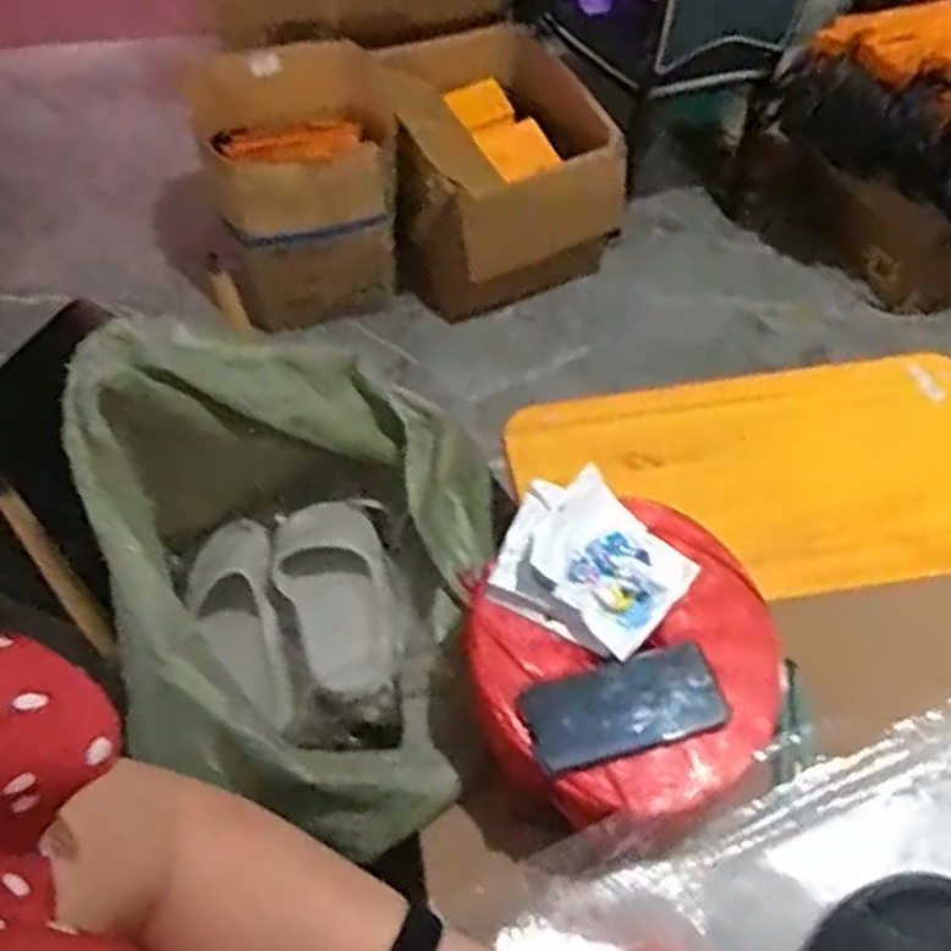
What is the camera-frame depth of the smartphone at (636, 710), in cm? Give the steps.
Opposite edges: (528, 734), (717, 679)
Physical size across the view ≈ 16.1 cm
Size in the image = √((717 − 528)² + (734 − 679)²) = 197 px
Focal length ≈ 920 px
Distance = focal length × physical size ÷ size in the image = 920 × 16.1 ÷ 197 = 75.2 cm
